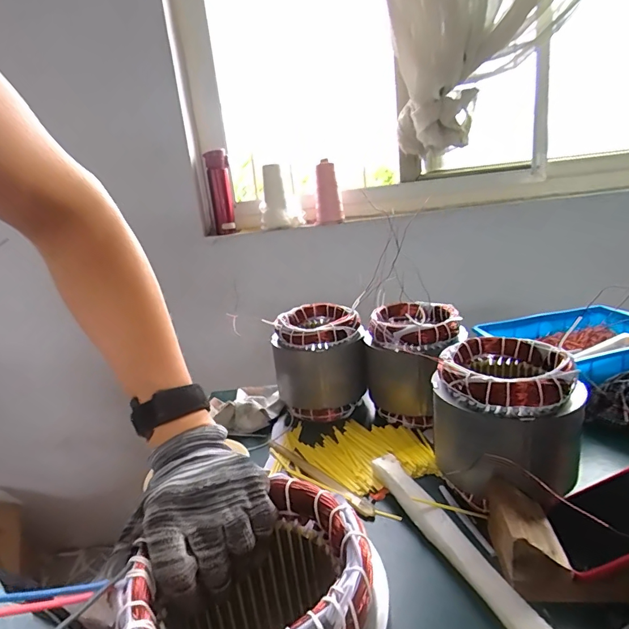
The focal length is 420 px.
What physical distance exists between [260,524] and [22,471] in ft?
4.321

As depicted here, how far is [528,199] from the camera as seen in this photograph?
1277 mm

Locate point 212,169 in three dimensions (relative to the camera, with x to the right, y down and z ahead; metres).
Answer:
(-0.272, -0.386, 1.124)

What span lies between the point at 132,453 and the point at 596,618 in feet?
4.247

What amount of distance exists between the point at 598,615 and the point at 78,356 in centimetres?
137.2

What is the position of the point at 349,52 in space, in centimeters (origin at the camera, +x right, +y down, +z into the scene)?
(9.0, -66.5, 107.5)

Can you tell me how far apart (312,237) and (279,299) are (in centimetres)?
19.6

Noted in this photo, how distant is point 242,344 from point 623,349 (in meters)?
0.919

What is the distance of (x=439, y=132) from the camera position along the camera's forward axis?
1.015 m

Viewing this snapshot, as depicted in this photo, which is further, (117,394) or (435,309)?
(117,394)

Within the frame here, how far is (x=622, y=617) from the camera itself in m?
0.349

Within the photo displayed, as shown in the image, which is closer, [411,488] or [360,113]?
[411,488]

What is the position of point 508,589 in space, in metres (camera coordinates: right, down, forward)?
(0.166, 0.235, 0.363)

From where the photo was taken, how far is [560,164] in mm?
1283

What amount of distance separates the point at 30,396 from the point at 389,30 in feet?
4.555

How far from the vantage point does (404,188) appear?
1.214 m

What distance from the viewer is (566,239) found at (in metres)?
1.384

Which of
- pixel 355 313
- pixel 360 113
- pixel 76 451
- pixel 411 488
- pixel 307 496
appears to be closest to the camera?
pixel 307 496

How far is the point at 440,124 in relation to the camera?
1.020 metres

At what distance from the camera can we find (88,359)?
131.7 cm

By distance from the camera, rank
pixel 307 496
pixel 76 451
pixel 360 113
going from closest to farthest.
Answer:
pixel 307 496
pixel 360 113
pixel 76 451

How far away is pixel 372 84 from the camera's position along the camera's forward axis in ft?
3.554

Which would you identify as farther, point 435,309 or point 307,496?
point 435,309
